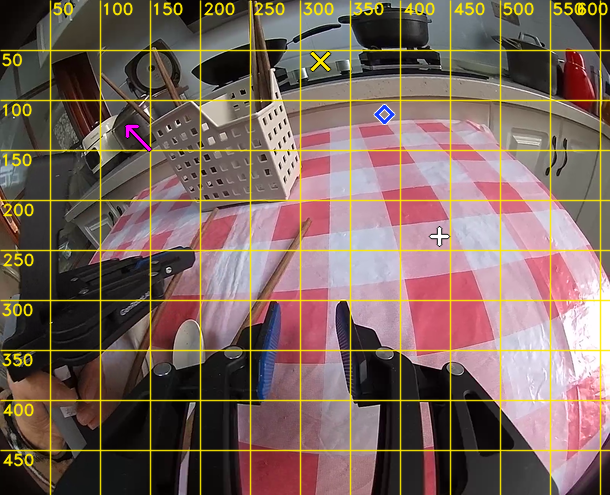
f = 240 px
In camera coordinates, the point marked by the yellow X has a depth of 722 mm.
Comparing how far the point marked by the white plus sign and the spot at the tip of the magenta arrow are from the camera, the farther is the spot at the tip of the magenta arrow.
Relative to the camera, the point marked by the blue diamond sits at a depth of 380 mm.
